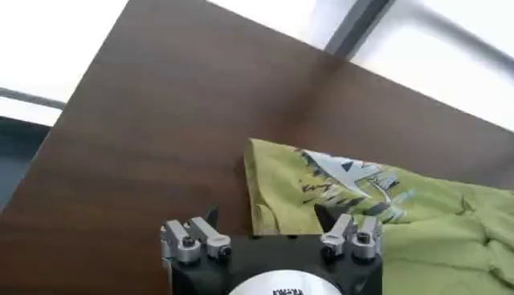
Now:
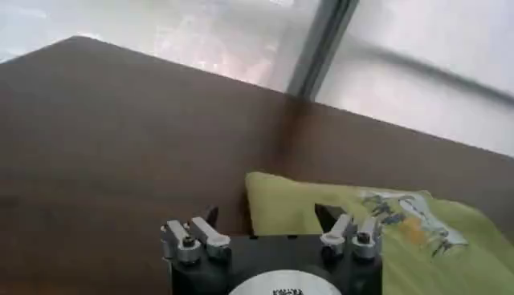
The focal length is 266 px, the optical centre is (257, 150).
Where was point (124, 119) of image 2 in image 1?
[230, 98]
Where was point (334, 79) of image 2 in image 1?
[375, 38]
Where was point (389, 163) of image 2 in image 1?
[425, 143]
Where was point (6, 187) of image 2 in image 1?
[190, 178]
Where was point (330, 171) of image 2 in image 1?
[387, 152]
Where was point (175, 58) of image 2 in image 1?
out of view
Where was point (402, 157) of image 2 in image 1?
[434, 135]
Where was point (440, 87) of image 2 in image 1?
[470, 56]
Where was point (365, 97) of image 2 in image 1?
[398, 58]
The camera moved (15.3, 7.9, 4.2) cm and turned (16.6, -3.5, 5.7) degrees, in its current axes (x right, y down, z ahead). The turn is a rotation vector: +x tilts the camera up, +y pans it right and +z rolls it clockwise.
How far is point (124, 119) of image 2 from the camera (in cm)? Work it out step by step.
Match in image 1: (230, 98)
Lens distortion: small
With the camera's turn undone = (230, 98) rotated by (-16.6, 3.5, -5.7) degrees = (246, 178)
Disparity in x = 246 − 124 = 122 px
Pixels from centre = 246 − 257 = -11 px
Depth = (focal length × move right − pixels from centre × move ahead) ÷ disparity = (266 × 15.3 − (-11) × 4.2) ÷ 122 = (4069.8 − (-46.2)) ÷ 122 = 4116 ÷ 122 = 33.7 cm
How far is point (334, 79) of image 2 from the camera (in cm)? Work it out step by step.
Match in image 1: (375, 38)
Lens distortion: small
With the camera's turn undone = (375, 38) rotated by (-16.6, 3.5, -5.7) degrees = (377, 108)
Disparity in x = 377 − 334 = 43 px
Pixels from centre = 377 − 257 = 120 px
Depth = (focal length × move right − pixels from centre × move ahead) ÷ disparity = (266 × 15.3 − 120 × 4.2) ÷ 43 = (4069.8 − 504) ÷ 43 = 3565.8 ÷ 43 = 82.9 cm
